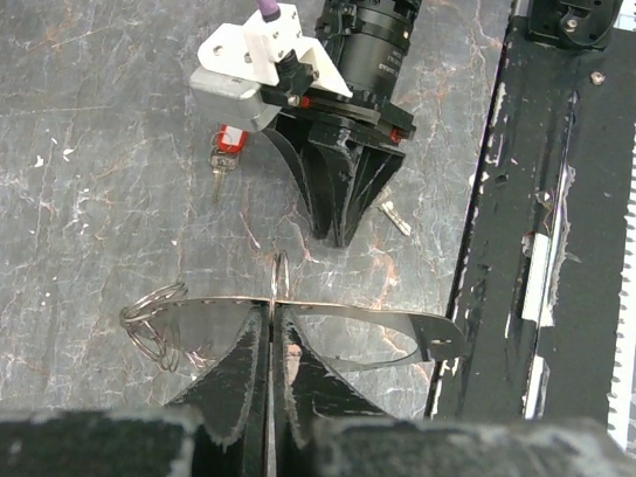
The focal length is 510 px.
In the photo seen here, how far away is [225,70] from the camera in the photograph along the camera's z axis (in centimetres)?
23.4

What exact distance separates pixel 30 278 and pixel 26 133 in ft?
0.437

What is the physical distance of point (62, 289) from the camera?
370 millimetres

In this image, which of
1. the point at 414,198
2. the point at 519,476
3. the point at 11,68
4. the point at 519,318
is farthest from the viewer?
the point at 11,68

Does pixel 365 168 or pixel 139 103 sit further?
pixel 139 103

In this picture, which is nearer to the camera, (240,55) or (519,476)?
(519,476)

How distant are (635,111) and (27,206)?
507mm

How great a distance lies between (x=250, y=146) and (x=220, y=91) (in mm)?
189

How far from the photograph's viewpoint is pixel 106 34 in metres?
0.459

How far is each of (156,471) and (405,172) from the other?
1.315 ft

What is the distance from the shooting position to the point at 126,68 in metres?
0.445

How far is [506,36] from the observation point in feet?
1.556

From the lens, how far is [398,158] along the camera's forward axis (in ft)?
1.179

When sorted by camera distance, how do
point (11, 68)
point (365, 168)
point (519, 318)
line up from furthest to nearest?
point (11, 68), point (519, 318), point (365, 168)

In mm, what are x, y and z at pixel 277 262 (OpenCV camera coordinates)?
(-32, 18, 384)

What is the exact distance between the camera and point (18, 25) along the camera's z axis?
460 mm

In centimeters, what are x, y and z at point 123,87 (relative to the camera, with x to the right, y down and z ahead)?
(-17.3, -13.4, 43.8)

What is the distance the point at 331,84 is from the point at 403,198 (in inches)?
6.36

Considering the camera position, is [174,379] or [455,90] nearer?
[174,379]

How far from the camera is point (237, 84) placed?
230 mm

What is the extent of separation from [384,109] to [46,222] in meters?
0.279

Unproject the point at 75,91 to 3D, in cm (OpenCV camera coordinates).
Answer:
(-21.6, -13.0, 43.5)

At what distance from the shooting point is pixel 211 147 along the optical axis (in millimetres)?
419
